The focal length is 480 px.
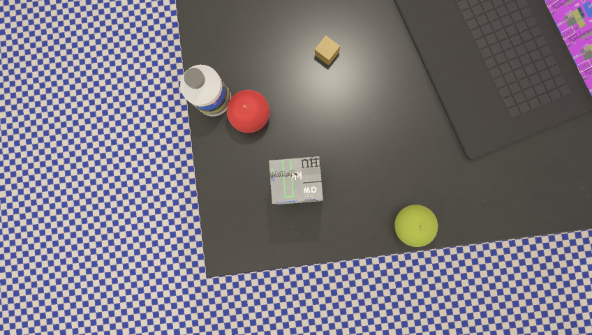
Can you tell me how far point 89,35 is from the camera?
1854 mm

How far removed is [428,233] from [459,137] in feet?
0.601

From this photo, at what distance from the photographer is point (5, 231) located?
180.3cm

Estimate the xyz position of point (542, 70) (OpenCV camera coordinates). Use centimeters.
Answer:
(42.8, -16.9, 84.0)

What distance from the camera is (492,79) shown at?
0.843 m

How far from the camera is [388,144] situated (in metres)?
0.853

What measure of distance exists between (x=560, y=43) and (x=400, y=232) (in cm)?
43.6

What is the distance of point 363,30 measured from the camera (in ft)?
2.865

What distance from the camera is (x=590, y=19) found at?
31.01 inches

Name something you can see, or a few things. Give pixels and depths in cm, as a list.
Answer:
- cube [327,50]: 84.1 cm
- bottle [205,90]: 75.7 cm
- box [295,180]: 73.2 cm

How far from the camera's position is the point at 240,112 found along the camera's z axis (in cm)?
80.3

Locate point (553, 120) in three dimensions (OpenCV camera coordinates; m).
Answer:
(0.443, -0.081, 0.832)

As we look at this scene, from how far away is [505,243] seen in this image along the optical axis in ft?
5.630

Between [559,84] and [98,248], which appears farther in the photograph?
[98,248]

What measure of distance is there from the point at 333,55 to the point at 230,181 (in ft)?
0.942

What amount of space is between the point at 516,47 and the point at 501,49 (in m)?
0.025

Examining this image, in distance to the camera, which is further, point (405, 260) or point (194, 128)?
point (405, 260)
